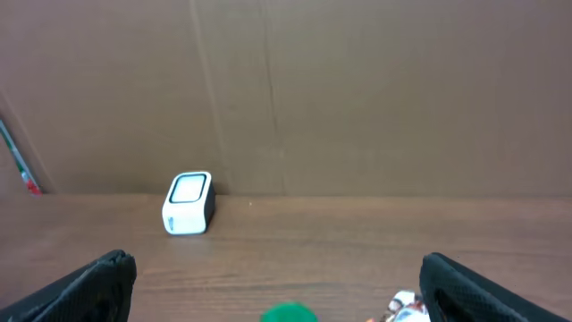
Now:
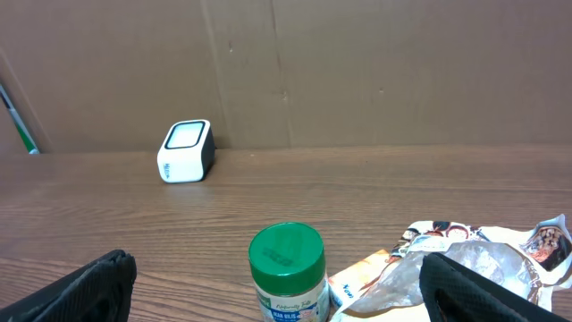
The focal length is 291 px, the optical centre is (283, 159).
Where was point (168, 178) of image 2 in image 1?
[172, 230]
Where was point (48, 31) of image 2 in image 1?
[56, 84]
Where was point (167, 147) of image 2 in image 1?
[171, 200]
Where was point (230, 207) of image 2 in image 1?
[232, 264]
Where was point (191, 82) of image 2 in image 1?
[193, 135]
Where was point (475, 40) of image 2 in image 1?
[452, 109]
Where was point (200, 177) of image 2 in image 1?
[203, 230]
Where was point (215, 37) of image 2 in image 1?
[217, 96]
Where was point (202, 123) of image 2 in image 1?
[204, 176]
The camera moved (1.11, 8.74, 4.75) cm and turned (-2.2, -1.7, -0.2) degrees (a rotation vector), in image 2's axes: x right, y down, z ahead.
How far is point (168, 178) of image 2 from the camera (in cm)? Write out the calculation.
In image 1: (172, 230)
Lens distortion: small
With the camera's turn undone = (172, 230) rotated by (2.2, 1.7, 0.2) degrees = (182, 217)
Parallax in y = 217 - 178 = 39 px
Pixels from centre = 217 - 159 = 58 px
Depth = (focal length * move down - pixels from centre * move ahead) / parallax = (291 * 8.74 - 58 * 4.75) / 39 = (2543.34 - 275.5) / 39 = 2267.84 / 39 = 58.1 cm
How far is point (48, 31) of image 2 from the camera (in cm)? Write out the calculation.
In image 1: (56, 84)
Lens distortion: small
With the camera's turn undone = (56, 84) rotated by (2.2, 1.7, 0.2) degrees = (68, 73)
Parallax in y = 73 - 31 = 42 px
Pixels from centre = 73 - 159 = -86 px
Depth = (focal length * move down - pixels from centre * move ahead) / parallax = (291 * 8.74 - (-86) * 4.75) / 42 = (2543.34 - (-408.5)) / 42 = 2951.84 / 42 = 70.3 cm
